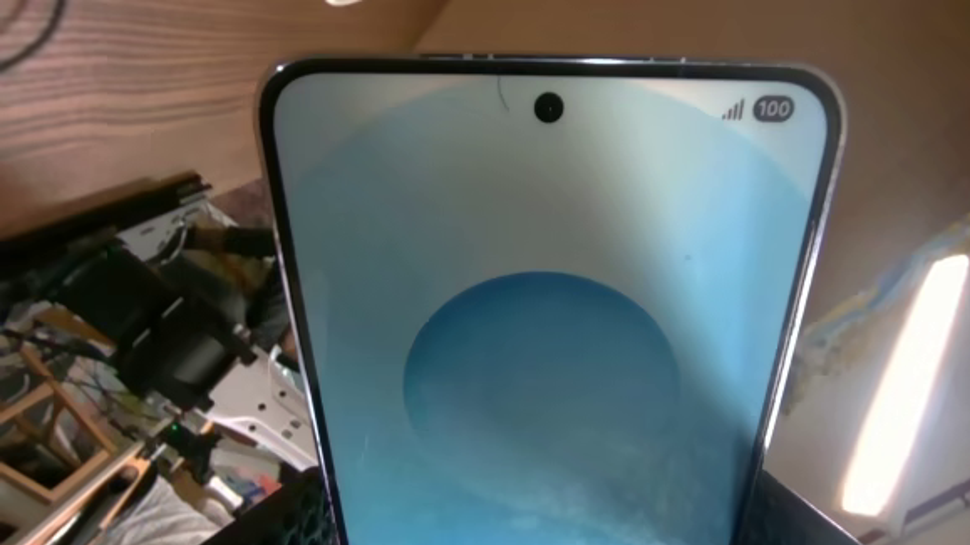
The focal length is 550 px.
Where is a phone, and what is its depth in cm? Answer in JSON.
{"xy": [548, 212], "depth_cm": 6.9}
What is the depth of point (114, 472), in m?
1.290
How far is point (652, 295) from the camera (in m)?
0.074
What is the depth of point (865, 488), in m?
2.130
